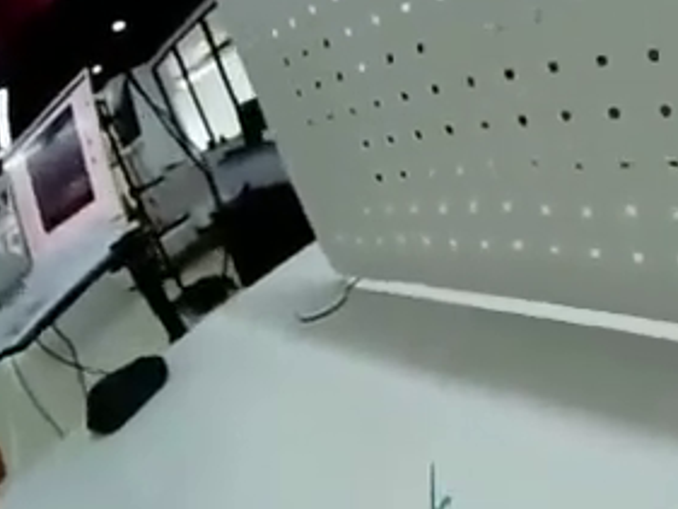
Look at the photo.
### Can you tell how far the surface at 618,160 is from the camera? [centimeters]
Roughly 21.5 centimeters from the viewpoint.

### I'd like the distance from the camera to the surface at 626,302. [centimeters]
The surface at 626,302 sits about 24.8 centimeters away.

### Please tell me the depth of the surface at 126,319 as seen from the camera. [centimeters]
Its depth is about 366.8 centimeters.

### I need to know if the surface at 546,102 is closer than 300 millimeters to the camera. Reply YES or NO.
YES

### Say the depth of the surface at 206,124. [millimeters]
I'd estimate 5839 millimeters.

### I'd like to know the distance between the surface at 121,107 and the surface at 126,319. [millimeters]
roughly 1636 millimeters

